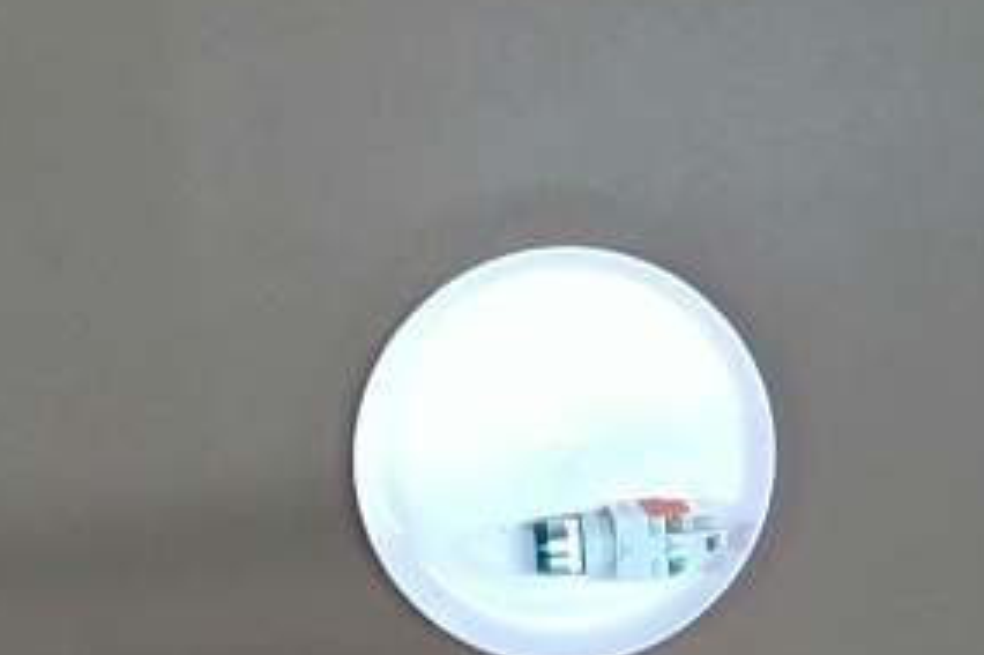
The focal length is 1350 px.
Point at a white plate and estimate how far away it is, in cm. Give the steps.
Position in the image: (566, 382)
Edges: (470, 643), (657, 268)
Size in the image = √((657 − 470)² + (643 − 268)²) = 419 px
Real size ≈ 18.4 cm
Distance from the camera = focal length × real size ÷ size in the image = 1350 × 18.4 ÷ 419 = 59.3 cm
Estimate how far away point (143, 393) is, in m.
0.603
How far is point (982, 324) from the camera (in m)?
0.593
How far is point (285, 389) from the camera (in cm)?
60.2
